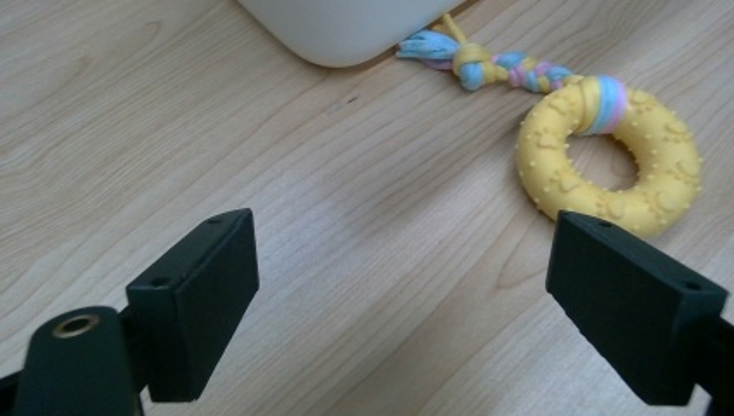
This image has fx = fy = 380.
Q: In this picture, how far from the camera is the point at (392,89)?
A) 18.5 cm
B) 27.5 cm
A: A) 18.5 cm
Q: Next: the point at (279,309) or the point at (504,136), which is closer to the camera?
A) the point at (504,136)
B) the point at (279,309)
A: B) the point at (279,309)
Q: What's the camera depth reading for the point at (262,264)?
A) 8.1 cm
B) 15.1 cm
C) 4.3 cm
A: B) 15.1 cm
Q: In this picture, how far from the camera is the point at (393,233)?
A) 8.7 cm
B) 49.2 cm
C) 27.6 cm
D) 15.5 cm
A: D) 15.5 cm
